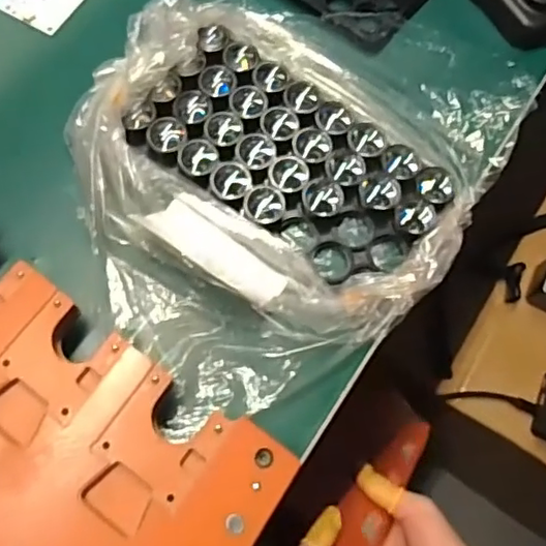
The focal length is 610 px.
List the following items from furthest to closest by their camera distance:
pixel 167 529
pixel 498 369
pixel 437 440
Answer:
pixel 437 440 → pixel 498 369 → pixel 167 529

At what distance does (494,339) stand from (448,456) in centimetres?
41.3

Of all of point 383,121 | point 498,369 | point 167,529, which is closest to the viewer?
point 167,529

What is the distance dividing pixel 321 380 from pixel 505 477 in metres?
0.836

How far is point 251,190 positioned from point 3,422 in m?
0.165

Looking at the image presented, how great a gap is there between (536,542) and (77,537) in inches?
36.83

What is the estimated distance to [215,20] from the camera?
1.185 feet

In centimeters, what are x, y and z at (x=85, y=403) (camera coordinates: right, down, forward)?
(-8.6, 5.7, 28.9)

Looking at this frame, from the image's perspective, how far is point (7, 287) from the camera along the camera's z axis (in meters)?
0.298

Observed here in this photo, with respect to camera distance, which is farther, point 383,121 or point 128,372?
point 383,121

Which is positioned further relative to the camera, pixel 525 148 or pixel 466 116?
pixel 525 148

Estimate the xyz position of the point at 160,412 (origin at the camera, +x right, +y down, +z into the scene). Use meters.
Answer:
(-0.056, 0.065, 0.316)

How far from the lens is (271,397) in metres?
0.318

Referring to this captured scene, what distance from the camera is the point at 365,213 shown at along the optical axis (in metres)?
0.354

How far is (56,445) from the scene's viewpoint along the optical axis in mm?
284

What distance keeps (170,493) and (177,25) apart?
0.796 feet

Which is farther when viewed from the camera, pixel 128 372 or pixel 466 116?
pixel 466 116

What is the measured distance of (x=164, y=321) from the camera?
33.2 centimetres

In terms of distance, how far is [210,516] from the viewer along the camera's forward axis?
0.280 m

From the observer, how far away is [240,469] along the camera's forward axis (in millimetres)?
287

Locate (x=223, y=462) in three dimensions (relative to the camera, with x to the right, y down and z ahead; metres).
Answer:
(-0.022, 0.080, 0.287)

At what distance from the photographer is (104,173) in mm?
321

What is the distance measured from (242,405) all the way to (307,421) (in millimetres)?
35
